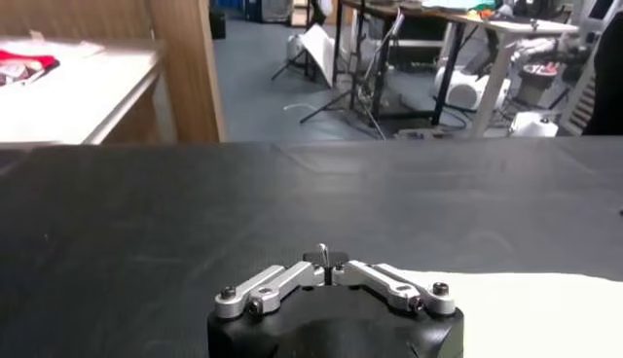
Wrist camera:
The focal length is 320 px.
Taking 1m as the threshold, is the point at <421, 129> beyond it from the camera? Yes
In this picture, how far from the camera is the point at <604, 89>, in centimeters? I'd say 81.6cm.
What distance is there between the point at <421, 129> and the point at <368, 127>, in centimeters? Somewhere around 36.3cm.
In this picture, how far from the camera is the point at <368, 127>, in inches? It's 90.3in away.
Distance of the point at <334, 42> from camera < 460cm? Yes
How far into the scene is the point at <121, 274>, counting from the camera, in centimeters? Estimated at 22.2cm.
